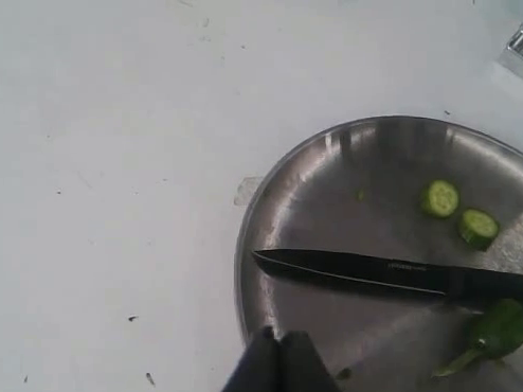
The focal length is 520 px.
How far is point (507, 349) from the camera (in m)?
0.283
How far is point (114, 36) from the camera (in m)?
0.391
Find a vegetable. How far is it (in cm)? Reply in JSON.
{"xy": [505, 327], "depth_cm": 28.3}
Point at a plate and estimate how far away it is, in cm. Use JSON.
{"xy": [343, 193], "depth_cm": 33.4}
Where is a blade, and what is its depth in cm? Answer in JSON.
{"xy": [357, 272], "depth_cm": 29.8}
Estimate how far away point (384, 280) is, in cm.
29.8
